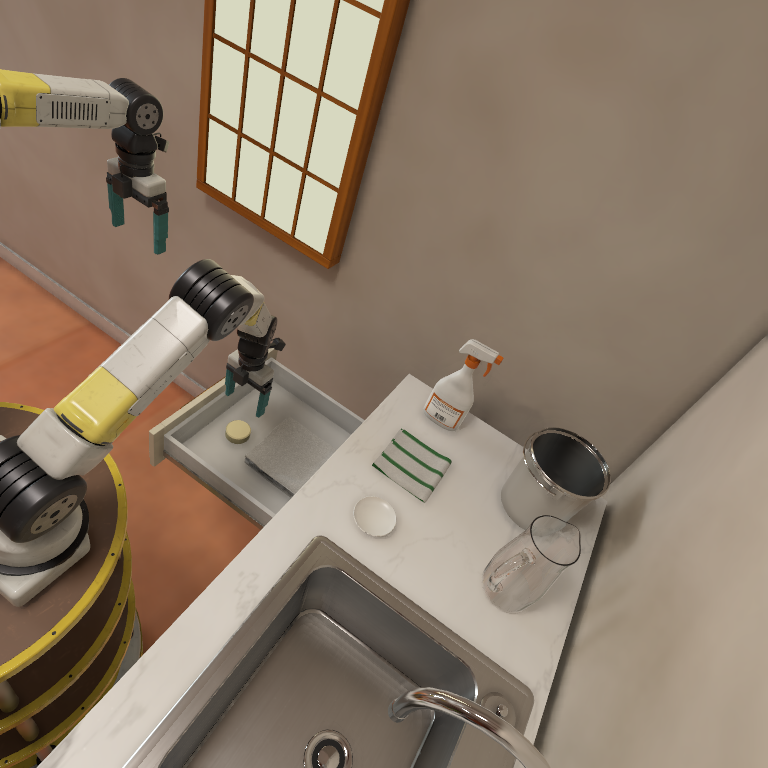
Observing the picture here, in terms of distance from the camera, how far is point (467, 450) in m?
1.359

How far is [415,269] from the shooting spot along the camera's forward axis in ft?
4.791

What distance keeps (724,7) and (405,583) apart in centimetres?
117.1

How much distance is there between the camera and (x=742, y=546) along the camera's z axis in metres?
0.736

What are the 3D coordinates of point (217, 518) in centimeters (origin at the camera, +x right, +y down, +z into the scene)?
(-63.0, 50.9, 201.0)

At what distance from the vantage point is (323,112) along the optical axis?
4.278 feet

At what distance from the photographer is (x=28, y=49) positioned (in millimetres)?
1784

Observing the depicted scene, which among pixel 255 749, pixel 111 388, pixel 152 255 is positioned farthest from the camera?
pixel 152 255

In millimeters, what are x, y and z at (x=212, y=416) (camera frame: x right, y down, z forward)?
(-495, 94, 1534)

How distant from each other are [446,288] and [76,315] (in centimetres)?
192.9

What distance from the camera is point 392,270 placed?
4.922ft

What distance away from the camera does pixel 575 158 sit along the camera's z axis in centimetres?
112.2

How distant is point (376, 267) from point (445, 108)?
1.512 ft

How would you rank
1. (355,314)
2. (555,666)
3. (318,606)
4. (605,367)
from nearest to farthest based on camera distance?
(555,666) → (318,606) → (605,367) → (355,314)

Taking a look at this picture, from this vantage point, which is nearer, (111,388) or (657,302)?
(111,388)

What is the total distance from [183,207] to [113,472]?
1.077 metres

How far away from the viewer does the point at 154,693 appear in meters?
0.819

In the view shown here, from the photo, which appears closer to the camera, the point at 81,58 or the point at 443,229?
the point at 443,229

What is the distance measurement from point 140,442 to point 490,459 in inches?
58.01

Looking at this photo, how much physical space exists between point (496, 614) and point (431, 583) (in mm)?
144

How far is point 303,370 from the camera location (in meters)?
1.916

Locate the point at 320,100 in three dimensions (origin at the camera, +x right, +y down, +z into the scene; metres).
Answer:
(-0.154, -0.688, 1.289)

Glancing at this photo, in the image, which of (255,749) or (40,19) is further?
(40,19)
